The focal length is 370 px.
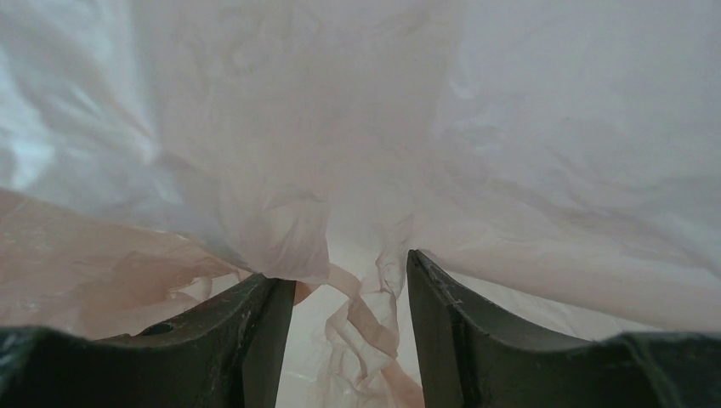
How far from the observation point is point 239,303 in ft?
0.292

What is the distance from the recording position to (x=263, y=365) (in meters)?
0.097

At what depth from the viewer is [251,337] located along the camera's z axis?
8.6 centimetres

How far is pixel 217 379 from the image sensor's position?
0.066 meters

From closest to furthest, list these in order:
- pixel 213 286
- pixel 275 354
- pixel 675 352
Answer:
pixel 675 352 < pixel 275 354 < pixel 213 286

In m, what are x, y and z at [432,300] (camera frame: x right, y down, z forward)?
(0.020, 0.027, 0.104)

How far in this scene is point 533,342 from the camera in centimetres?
6.3

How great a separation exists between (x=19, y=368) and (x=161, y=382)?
2.2 cm

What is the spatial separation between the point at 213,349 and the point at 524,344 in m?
0.054

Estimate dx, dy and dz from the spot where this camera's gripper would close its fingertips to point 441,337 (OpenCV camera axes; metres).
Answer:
(0.024, 0.012, -0.058)

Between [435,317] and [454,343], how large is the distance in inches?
0.76

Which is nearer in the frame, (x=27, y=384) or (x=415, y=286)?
(x=27, y=384)

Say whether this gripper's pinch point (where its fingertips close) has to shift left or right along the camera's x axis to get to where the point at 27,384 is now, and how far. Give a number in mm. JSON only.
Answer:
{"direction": "left", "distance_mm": 26}

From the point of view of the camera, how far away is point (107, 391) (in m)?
0.042

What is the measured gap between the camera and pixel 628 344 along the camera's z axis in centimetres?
3.4

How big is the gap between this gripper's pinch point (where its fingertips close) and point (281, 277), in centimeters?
3.7

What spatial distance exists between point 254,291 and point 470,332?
0.056 metres

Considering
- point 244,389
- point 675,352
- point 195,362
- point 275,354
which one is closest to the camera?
point 675,352

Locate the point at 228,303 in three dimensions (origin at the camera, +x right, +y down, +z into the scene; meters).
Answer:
(-0.033, 0.024, 0.090)

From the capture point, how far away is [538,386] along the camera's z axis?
4.9cm

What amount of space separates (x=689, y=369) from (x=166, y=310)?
13.2 centimetres

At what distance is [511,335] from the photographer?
69mm

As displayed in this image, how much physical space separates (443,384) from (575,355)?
0.185ft

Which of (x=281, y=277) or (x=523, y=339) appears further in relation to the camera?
(x=281, y=277)

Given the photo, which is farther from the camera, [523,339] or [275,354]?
[275,354]

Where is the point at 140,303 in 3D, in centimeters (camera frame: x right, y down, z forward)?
(-7.6, 3.4, 12.6)
